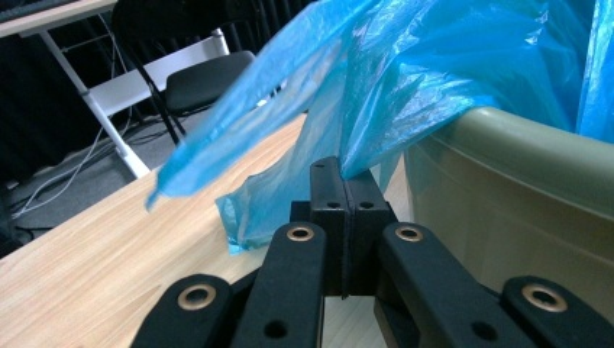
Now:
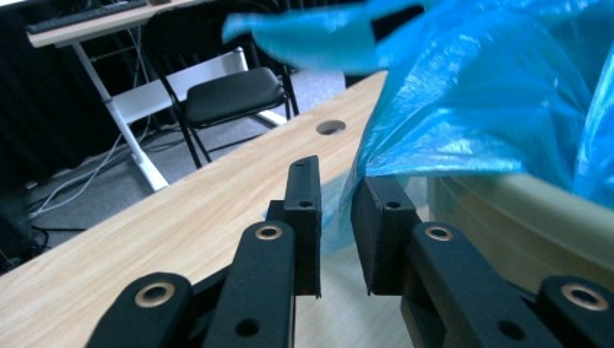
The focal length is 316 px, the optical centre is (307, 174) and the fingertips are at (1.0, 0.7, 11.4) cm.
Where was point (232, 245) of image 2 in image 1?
[210, 233]
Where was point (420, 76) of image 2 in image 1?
[383, 25]
